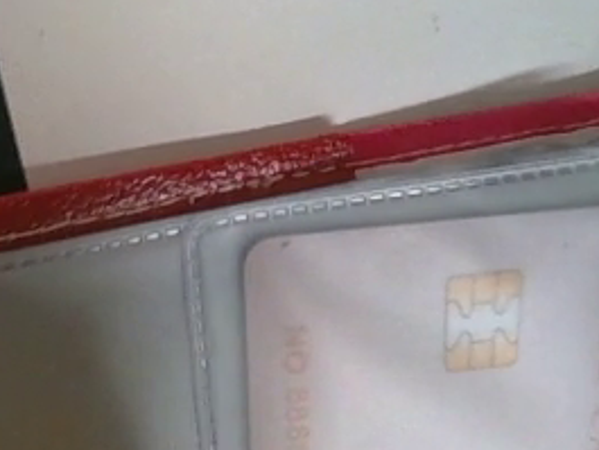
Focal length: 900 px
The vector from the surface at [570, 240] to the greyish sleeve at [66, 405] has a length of 0.058 meters.
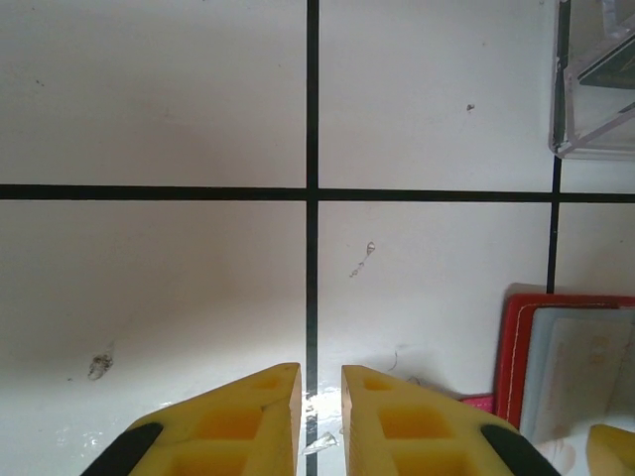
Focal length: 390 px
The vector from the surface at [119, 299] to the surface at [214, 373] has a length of 0.036 meters.
